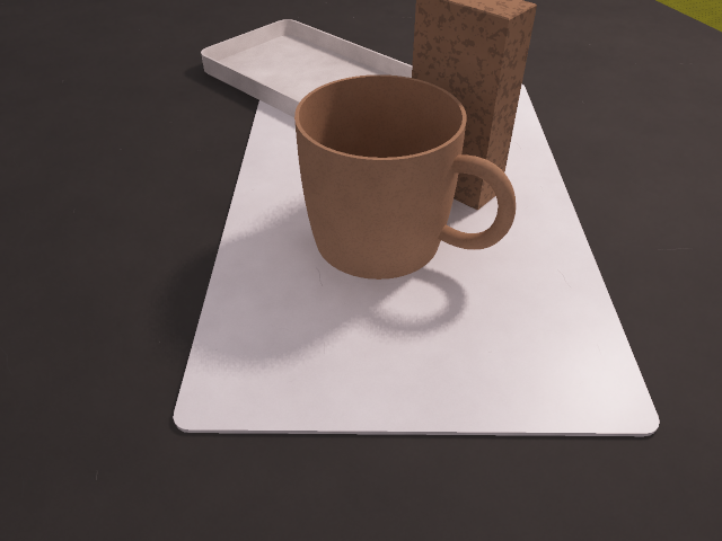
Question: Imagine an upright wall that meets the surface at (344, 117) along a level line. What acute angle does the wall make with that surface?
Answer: approximately 1 degree

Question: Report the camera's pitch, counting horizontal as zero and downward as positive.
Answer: approximately 43 degrees

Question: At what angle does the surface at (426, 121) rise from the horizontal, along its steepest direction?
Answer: approximately 89 degrees

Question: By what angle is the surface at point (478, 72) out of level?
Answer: approximately 90 degrees

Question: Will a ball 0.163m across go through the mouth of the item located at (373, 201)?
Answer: no

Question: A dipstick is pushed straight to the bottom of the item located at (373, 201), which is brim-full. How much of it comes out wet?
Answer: approximately 0.088m

